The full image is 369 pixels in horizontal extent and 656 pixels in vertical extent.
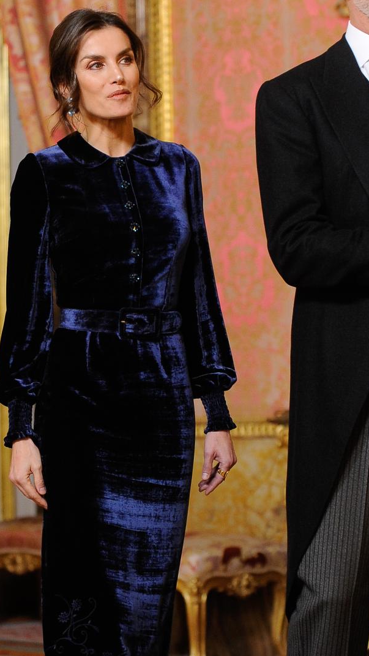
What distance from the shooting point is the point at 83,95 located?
188 inches

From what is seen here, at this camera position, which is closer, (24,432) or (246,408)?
(24,432)

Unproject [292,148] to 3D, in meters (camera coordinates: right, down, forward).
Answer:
(0.21, -0.35, 4.85)

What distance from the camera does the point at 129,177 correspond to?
4.84 metres

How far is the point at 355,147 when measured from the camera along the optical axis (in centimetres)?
477

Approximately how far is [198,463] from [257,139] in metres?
6.18

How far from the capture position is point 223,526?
11.2 metres

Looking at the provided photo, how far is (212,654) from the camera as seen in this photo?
10.7 metres

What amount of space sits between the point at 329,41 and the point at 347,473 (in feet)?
20.5

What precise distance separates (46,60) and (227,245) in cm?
153

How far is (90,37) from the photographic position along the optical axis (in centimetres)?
471

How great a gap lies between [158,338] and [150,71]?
23.6 ft

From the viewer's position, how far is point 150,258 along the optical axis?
481 centimetres

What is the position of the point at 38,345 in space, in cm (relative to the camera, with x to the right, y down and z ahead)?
(-29, 3, 490)

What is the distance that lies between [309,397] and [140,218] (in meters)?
0.48

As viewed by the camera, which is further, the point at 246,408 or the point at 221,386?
the point at 246,408

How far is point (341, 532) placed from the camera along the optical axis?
4758 mm

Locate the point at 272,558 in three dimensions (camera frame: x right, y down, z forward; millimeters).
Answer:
(355, 936, 10124)

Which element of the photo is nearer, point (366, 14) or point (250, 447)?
point (366, 14)

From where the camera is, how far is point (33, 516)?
1327 cm

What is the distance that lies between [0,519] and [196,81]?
3.25 m
